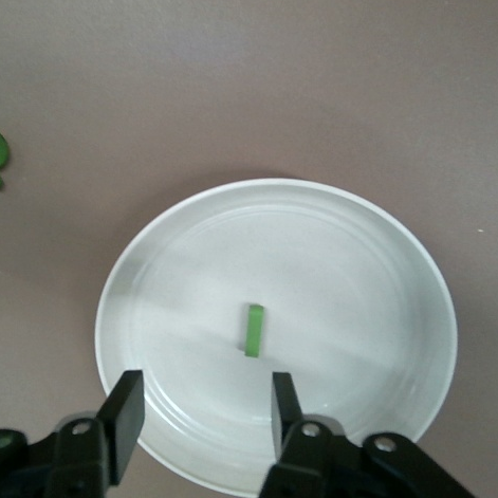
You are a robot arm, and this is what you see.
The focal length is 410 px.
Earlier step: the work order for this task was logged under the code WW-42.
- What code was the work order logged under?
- WW-42
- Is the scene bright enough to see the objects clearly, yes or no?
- Yes
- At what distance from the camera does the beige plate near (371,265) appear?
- about 22.5cm
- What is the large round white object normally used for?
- Serving or holding food
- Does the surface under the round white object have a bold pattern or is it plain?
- It is a plain greyish-brown surface with no bold pattern.
